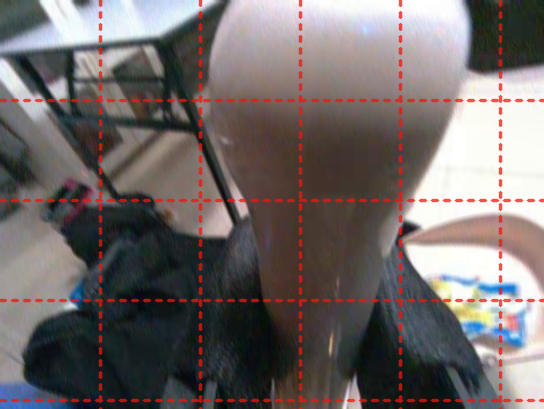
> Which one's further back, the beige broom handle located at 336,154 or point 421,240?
Point 421,240 is deeper.
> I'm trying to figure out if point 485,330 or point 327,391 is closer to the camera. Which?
Closer: point 327,391
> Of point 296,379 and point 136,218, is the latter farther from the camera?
yes
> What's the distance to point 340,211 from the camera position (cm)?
The depth is 6 centimeters.
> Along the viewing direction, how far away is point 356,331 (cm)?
Its depth is about 6 centimeters.
